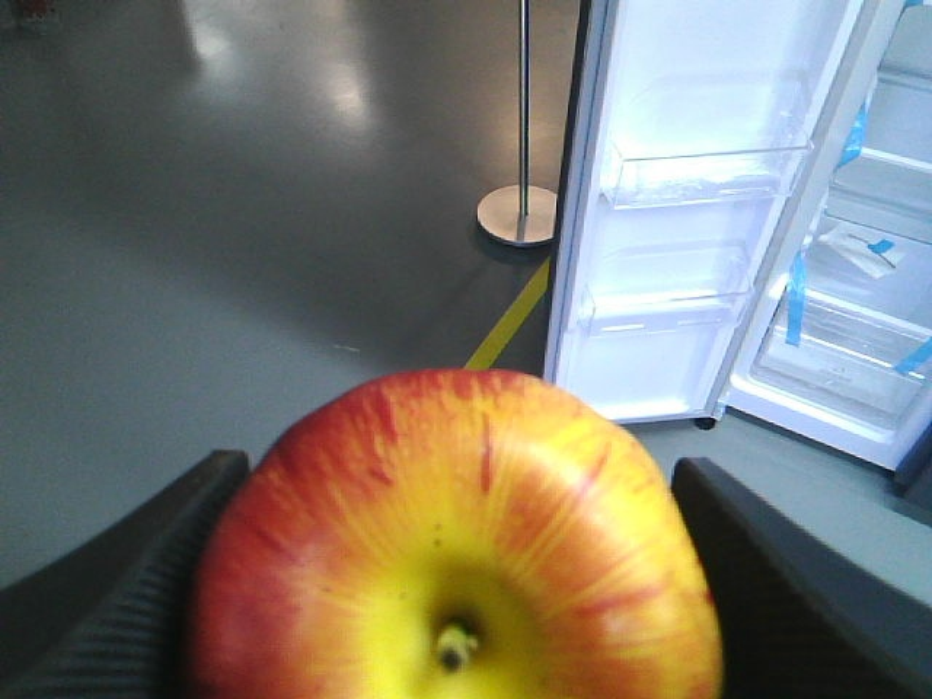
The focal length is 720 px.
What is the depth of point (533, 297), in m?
1.88
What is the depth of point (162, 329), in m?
1.81
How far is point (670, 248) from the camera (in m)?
1.17
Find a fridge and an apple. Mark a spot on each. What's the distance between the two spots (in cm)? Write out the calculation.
Fridge: pixel (743, 255), depth: about 119.5 cm
Apple: pixel (455, 535), depth: about 8.9 cm
Difference in the image plane: about 48.6 cm
Depth difference = 119.5 - 8.9 = 110.6 cm
Total distance = sqrt(difference in the image plane^2 + depth difference^2) = sqrt(48.6^2 + 110.6^2) = 120.8 cm
